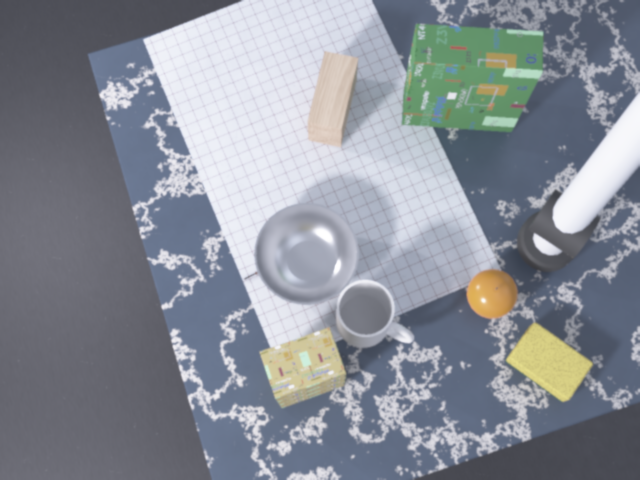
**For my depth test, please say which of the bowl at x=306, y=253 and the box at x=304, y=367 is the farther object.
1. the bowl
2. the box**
1. the bowl

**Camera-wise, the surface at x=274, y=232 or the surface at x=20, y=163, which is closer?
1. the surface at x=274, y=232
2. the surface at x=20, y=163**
1. the surface at x=274, y=232

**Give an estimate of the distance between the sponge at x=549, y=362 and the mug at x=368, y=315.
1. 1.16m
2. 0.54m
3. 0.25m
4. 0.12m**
3. 0.25m

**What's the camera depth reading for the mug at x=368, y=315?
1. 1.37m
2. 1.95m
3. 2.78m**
1. 1.37m

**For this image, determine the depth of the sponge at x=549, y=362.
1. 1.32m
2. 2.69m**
1. 1.32m

